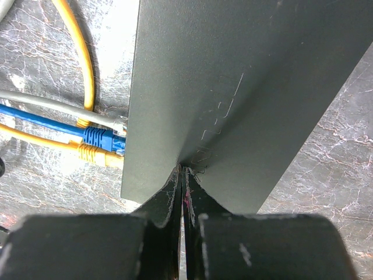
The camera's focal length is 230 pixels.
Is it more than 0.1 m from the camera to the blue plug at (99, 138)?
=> yes
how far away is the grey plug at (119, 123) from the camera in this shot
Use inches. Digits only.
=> 5.9
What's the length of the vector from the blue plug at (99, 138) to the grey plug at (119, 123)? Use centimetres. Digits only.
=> 2.2
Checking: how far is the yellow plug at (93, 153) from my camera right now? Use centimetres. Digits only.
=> 16.6
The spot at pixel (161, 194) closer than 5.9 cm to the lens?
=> no
